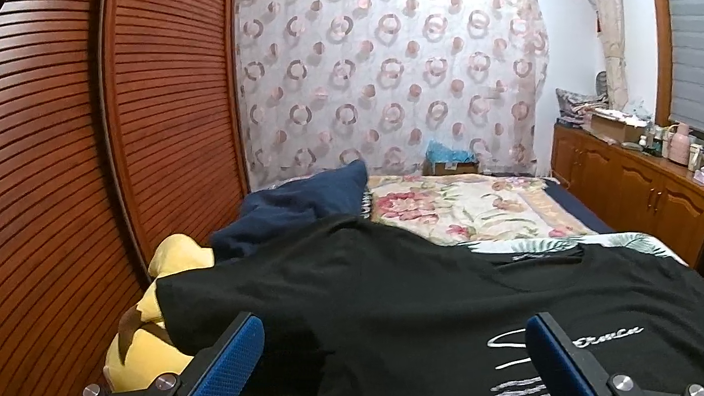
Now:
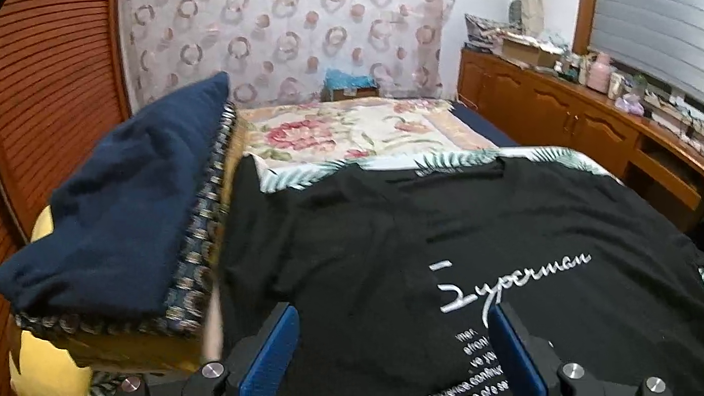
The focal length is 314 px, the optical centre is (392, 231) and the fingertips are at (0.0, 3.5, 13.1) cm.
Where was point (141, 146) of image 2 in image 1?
[304, 217]
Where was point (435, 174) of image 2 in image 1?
[527, 259]
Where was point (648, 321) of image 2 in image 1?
[681, 381]
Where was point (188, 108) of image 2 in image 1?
[342, 192]
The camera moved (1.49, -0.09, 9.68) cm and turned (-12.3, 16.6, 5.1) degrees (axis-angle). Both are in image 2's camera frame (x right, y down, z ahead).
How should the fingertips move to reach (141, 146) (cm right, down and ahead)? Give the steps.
Match in image 1: (304, 217)
Lens distortion: too large to triangulate
Depth by eye: about 18.5 cm
Right of the camera: about -20.1 cm
Down from the camera: about -6.8 cm
Offset = (right, down, depth) - fingertips = (-20.1, -6.8, 18.5) - (0.0, 3.5, 13.1) = (-20.1, -10.3, 5.4) cm
Between the fingers? no
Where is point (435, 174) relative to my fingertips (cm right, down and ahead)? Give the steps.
Match in image 1: (527, 259)
Lens distortion: too large to triangulate
Depth by eye: about 34.1 cm
Right of the camera: about 4.8 cm
Down from the camera: about -6.3 cm
Offset = (right, down, depth) - fingertips = (4.8, -6.3, 34.1) - (0.0, 3.5, 13.1) = (4.8, -9.8, 21.0) cm
Between the fingers? no
